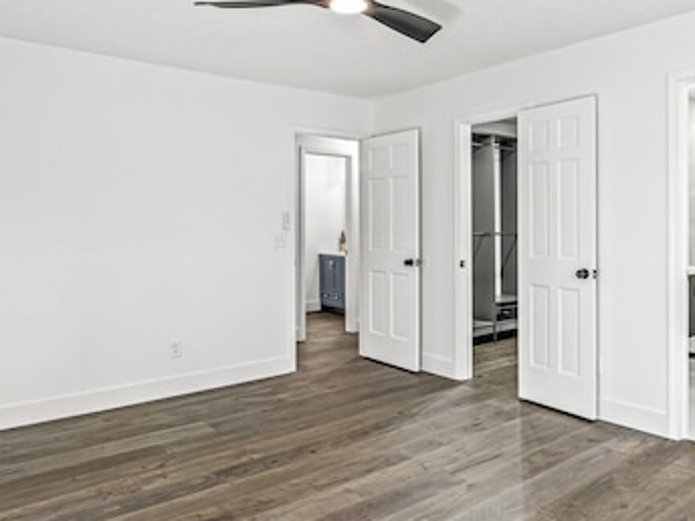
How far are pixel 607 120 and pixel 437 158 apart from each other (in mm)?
1626

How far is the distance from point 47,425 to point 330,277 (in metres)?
5.00

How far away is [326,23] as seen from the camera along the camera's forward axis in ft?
11.8

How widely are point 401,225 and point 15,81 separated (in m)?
3.08

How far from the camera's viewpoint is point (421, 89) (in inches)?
208

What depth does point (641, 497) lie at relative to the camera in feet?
9.19

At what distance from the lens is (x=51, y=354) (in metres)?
4.31

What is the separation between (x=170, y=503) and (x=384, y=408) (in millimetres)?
1756

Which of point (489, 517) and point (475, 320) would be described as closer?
point (489, 517)

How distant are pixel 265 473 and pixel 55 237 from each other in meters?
2.26

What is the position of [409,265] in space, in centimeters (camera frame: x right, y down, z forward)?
(56, 4, 535)

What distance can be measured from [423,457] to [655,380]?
152cm

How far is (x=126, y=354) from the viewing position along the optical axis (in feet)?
15.1

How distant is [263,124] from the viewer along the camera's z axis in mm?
5175

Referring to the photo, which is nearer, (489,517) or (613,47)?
(489,517)

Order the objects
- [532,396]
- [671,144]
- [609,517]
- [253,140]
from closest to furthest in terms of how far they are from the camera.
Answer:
[609,517] → [671,144] → [532,396] → [253,140]

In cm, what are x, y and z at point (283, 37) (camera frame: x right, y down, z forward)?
(-40, -144, 389)

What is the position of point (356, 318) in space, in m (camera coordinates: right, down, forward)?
(0.14, 0.69, 7.39)

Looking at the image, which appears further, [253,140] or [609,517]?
[253,140]

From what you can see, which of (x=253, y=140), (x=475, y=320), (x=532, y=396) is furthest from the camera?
(x=475, y=320)

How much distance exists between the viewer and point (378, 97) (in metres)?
5.76

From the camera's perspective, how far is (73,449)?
3.76 metres

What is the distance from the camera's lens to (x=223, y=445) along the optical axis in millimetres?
3732
